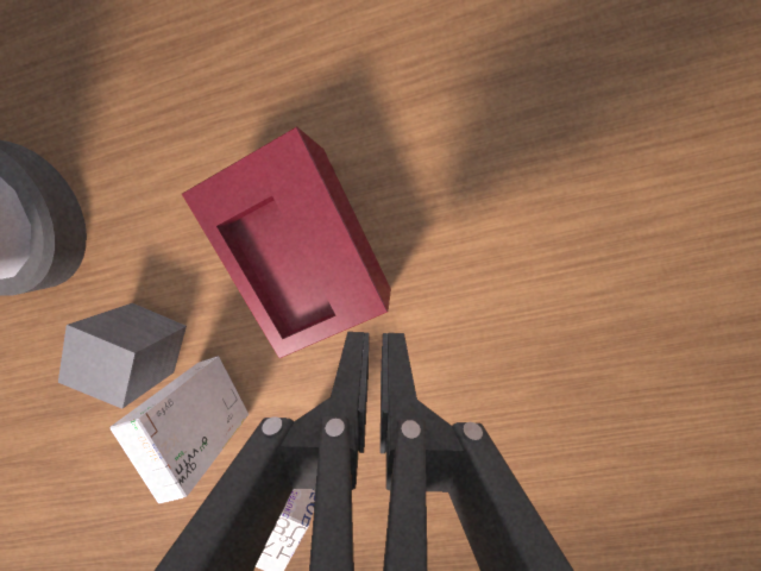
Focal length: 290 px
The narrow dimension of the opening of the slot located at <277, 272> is 30 millimeters.
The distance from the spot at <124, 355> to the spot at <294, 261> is 107 millimeters.
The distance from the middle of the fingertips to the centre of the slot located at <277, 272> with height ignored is 54 millimeters.
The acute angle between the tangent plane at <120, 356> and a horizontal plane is 0 deg.
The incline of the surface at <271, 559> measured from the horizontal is 0 deg.
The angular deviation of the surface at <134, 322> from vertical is 0 deg.
